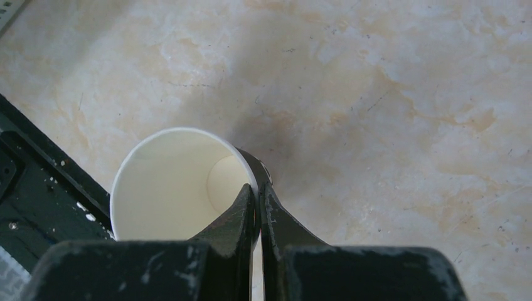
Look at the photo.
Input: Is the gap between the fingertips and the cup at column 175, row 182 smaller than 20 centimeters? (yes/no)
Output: Yes.
